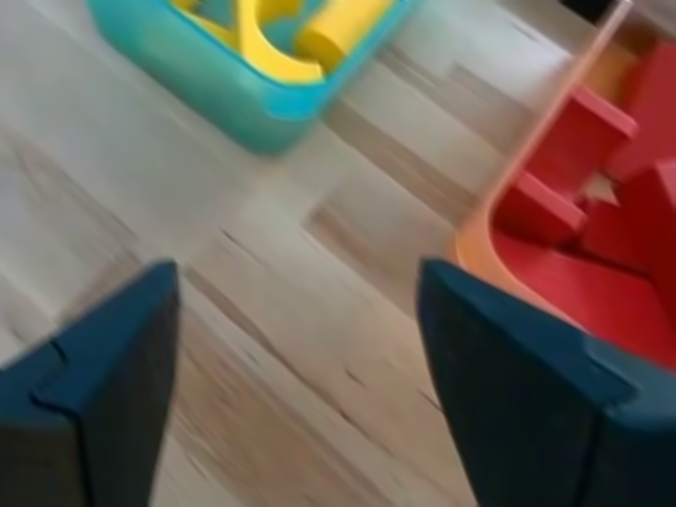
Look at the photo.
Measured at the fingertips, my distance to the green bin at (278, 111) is 11.0 cm.
